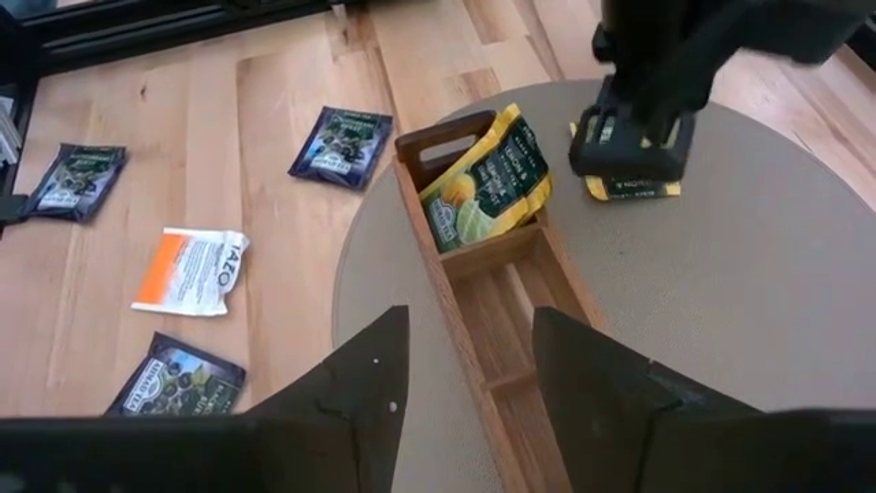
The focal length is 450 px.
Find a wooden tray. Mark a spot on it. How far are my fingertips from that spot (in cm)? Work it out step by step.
Where the fingertips would meet: pixel (477, 324), depth: about 10.9 cm
Wooden tray: pixel (503, 275), depth: about 29.9 cm
Forward = object depth - fingertip depth = 29.9 - 10.9 = 19.0 cm
Right of the fingertips: about 3.6 cm
Down from the fingertips: about 0.0 cm
Distance = sqrt(forward^2 + right^2 + down^2) = sqrt(19.0^2 + 3.6^2 + 0.0^2) = 19.3 cm
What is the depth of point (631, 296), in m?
0.293
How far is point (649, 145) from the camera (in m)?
0.217
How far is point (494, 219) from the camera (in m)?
0.273
